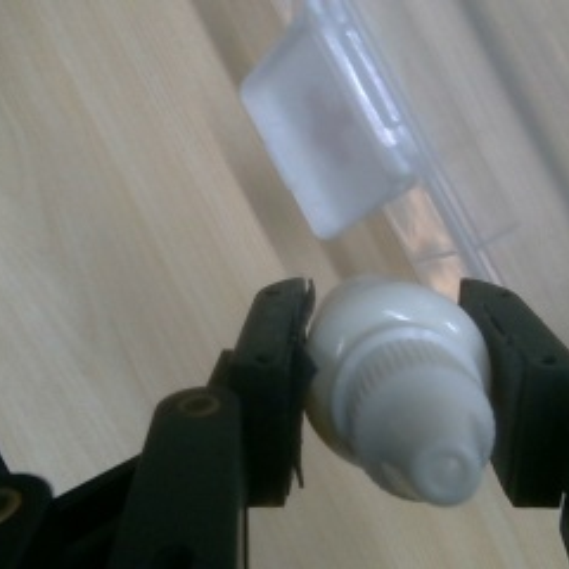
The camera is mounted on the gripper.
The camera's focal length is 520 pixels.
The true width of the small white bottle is 1.1 inches.
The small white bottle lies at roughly 2.8 inches from the camera.
